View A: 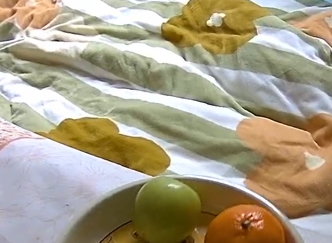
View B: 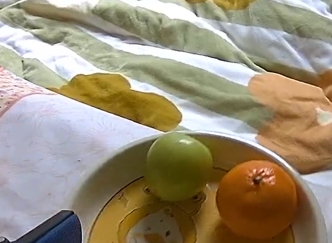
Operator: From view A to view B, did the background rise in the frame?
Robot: yes
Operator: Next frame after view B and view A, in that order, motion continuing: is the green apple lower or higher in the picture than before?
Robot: lower
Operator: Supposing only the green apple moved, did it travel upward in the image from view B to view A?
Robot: no
